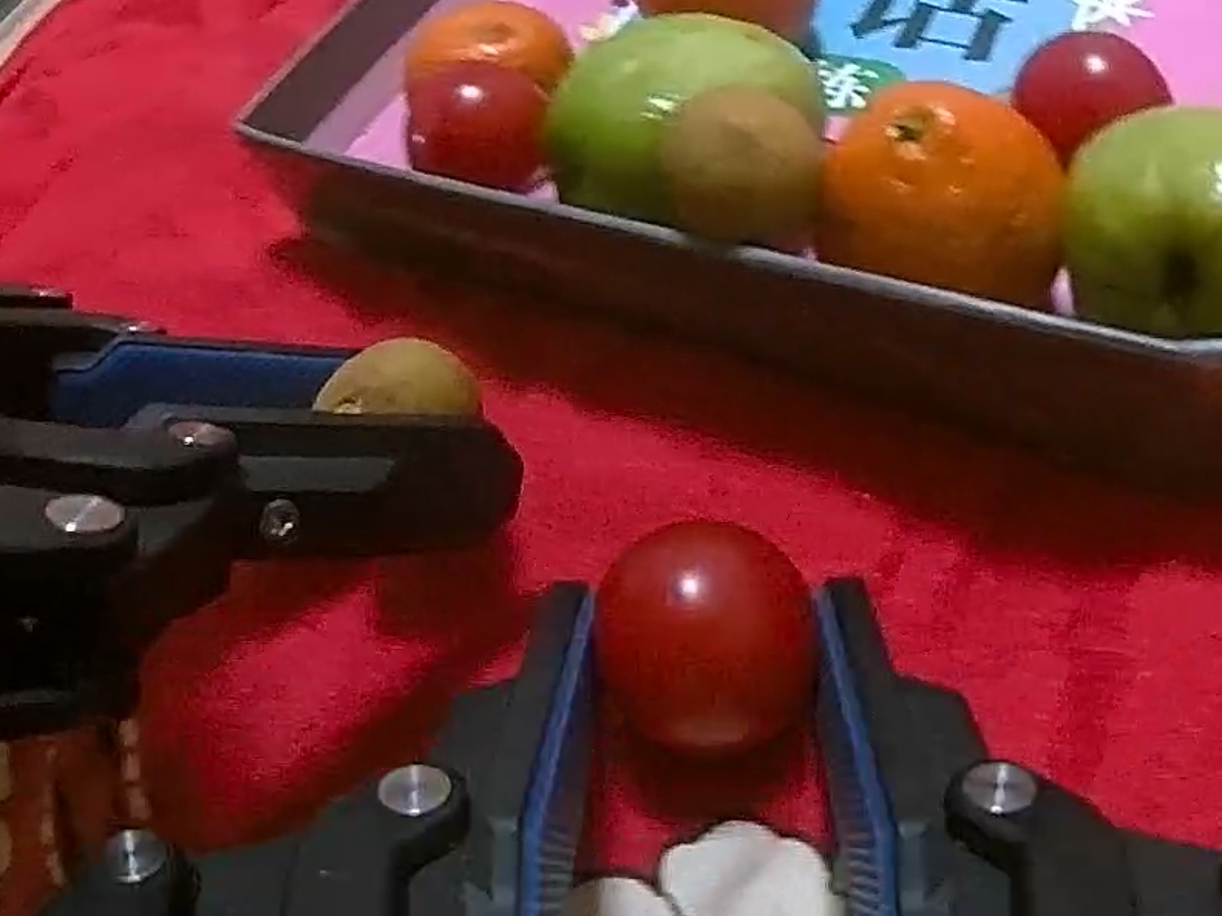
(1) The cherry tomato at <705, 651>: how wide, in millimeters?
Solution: Best guess: 26 millimeters.
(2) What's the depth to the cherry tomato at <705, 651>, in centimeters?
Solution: Approximately 10.2 centimeters.
